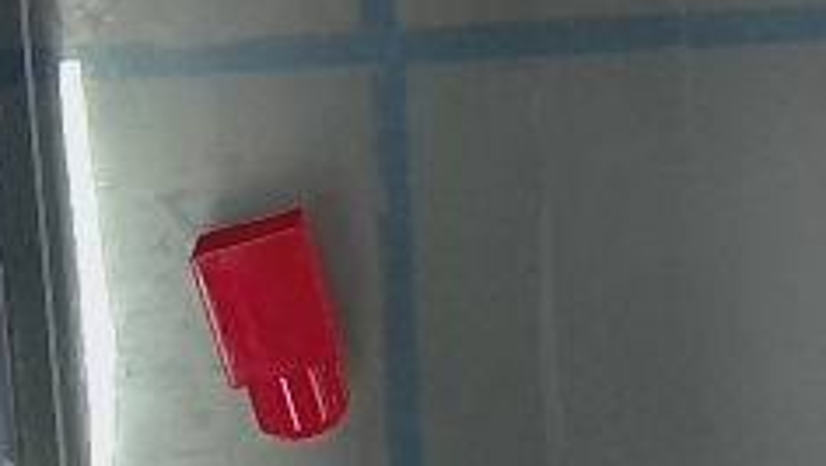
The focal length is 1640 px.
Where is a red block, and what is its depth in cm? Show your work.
Location: (260, 275)
Opposite edges: (244, 224), (305, 436)
Span in pixels = sqrt((305 - 244)^2 + (436 - 224)^2) = 221 px
Physical span: about 5.7 cm
Depth = focal length * physical span / span in pixels = 1640 * 5.7 / 221 = 42.3 cm
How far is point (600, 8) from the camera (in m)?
0.440
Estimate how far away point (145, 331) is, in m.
0.451
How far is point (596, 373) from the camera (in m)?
0.454
